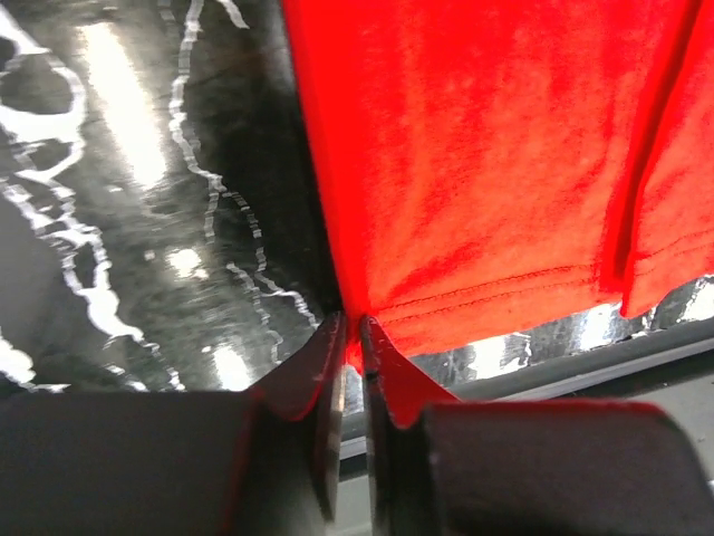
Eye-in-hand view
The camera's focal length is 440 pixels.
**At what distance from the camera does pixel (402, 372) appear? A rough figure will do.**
Approximately 9 centimeters.

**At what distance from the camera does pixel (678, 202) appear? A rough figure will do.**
Approximately 15 centimeters.

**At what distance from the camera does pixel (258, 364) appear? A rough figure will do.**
Approximately 16 centimeters.

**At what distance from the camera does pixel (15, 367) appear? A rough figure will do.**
Approximately 13 centimeters.

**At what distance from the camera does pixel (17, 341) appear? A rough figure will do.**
Approximately 13 centimeters.

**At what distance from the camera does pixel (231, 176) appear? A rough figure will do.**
Approximately 12 centimeters.

